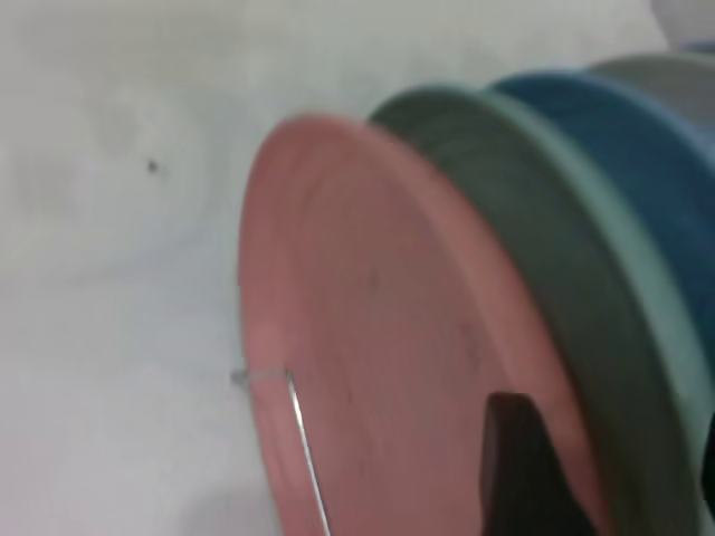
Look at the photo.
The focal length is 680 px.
Does the point at 509,415 or the point at 192,381 sit farther from the camera? point at 192,381
the point at 636,498 or the point at 134,428 nearer to camera point at 636,498
Tell me whether the point at 228,472 is closer to the camera than the point at 345,116. Yes.
